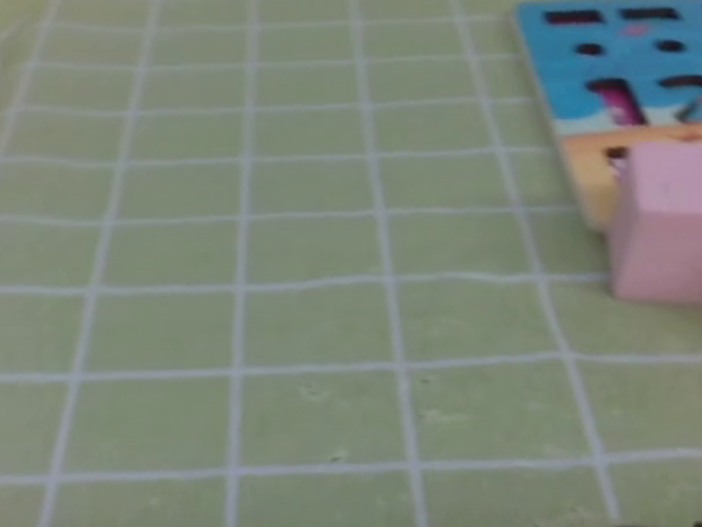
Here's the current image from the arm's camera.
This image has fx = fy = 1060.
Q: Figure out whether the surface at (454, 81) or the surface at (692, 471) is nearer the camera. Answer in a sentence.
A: Between the surface at (692, 471) and the surface at (454, 81), the lens is nearest to the surface at (692, 471).
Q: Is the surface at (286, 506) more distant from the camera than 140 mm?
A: Yes
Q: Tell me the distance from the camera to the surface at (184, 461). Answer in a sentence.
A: The surface at (184, 461) lies at roughly 297 mm from the camera.
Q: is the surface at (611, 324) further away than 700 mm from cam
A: No
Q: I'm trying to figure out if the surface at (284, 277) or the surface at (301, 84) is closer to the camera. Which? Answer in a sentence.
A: Between the surface at (284, 277) and the surface at (301, 84), the one that comes first in depth is the surface at (284, 277).
